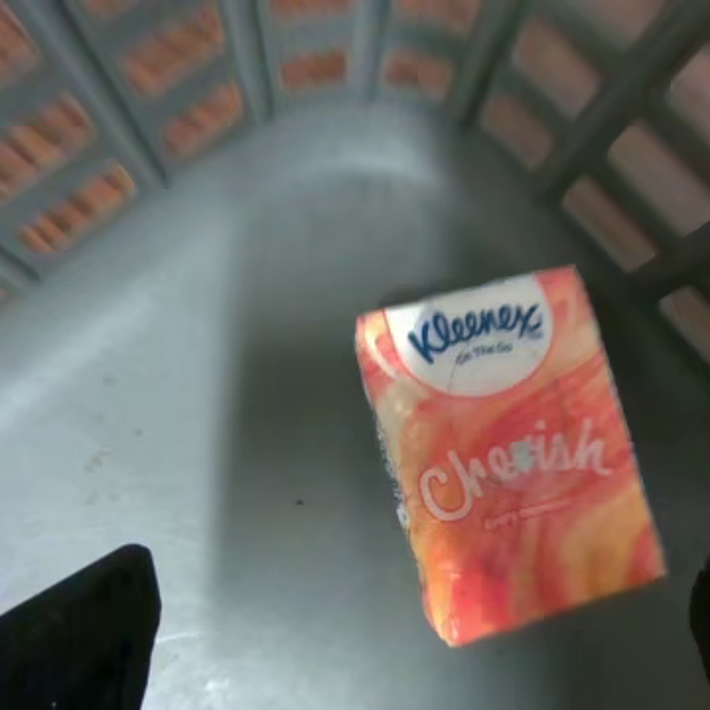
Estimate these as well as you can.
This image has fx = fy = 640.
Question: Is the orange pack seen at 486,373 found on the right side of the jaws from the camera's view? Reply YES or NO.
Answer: YES

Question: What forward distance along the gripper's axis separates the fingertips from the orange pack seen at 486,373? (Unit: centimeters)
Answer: 5

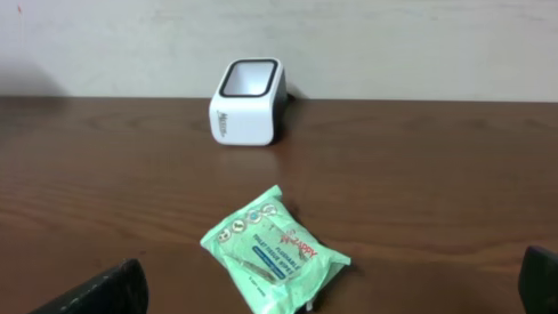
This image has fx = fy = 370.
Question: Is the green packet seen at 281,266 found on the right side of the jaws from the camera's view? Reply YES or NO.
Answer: NO

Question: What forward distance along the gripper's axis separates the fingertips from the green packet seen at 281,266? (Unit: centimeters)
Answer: 14

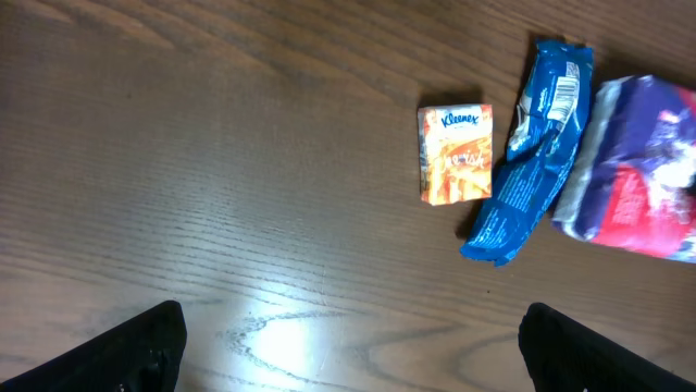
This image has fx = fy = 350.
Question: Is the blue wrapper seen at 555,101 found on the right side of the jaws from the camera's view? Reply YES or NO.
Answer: YES

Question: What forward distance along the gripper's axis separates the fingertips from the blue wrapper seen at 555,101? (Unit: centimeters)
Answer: 20

